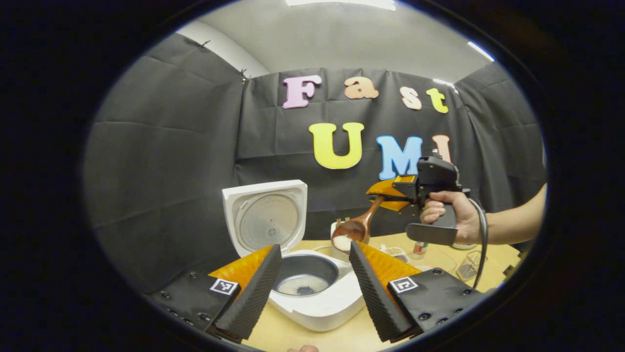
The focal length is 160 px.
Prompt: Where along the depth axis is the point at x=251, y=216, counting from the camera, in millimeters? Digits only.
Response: 383

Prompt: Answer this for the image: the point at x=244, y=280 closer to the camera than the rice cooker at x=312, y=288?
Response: yes

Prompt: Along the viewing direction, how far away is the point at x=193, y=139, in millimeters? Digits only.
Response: 631

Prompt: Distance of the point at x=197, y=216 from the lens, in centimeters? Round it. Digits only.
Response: 64

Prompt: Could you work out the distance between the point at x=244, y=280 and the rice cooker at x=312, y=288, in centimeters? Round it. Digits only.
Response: 50

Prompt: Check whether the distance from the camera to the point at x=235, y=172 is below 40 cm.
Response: no

